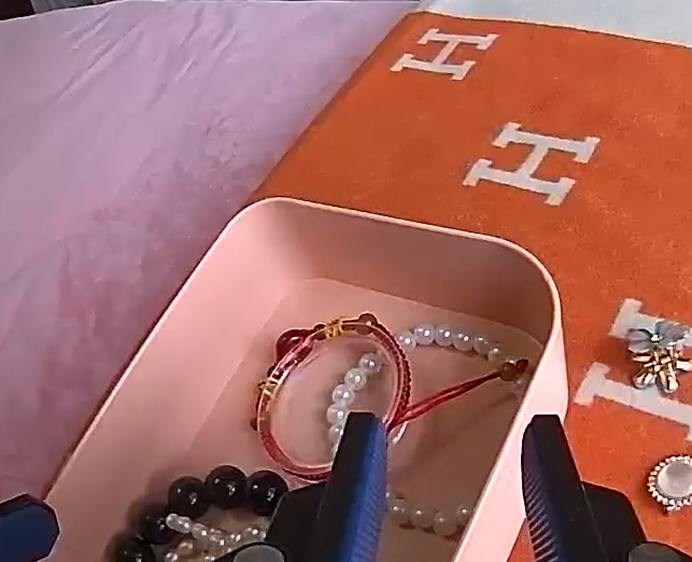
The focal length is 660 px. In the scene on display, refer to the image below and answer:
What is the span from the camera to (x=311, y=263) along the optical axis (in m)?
0.262

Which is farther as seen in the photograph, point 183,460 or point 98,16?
point 98,16

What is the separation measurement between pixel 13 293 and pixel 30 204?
138 millimetres

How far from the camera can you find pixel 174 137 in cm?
64.3

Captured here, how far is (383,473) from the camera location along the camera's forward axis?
0.350 ft

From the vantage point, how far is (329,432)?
0.716ft

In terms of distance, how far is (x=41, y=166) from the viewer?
727 mm

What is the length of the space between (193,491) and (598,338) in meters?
0.149

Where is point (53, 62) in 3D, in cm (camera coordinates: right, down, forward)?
(-47.2, -33.5, 93.0)

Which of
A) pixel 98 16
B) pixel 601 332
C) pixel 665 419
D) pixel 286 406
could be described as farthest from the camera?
pixel 98 16

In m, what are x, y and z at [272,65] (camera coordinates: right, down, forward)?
(-0.081, -0.223, 0.662)

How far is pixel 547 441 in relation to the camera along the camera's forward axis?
107mm

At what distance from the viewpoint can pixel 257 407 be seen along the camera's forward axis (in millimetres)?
235

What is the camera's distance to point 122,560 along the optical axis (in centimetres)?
20.8

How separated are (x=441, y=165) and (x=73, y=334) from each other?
36.5 cm

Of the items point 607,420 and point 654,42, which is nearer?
point 607,420

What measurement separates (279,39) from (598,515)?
2.249 feet

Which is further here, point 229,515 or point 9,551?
point 229,515

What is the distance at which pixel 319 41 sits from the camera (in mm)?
660

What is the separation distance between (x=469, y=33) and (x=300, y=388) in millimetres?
232

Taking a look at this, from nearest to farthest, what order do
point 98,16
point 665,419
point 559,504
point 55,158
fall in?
point 559,504 < point 665,419 < point 55,158 < point 98,16

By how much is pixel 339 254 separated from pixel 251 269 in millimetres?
35

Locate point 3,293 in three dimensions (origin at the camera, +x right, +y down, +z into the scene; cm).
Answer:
(-34.3, 1.2, 59.4)
